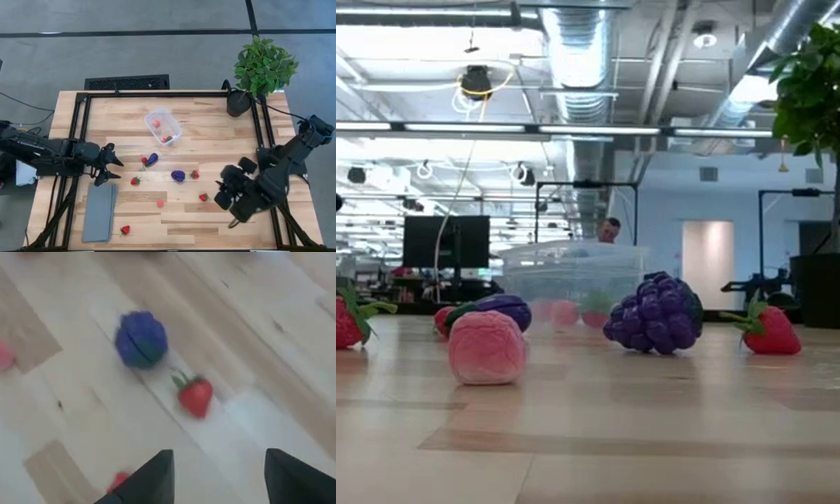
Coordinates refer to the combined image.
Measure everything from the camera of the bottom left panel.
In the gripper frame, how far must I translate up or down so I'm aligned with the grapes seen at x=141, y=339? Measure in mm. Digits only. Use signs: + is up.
+13

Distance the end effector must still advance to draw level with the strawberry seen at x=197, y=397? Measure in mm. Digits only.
170

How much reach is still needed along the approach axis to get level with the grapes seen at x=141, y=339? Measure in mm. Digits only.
184

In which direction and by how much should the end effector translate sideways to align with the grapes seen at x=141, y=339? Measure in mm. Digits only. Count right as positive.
-54

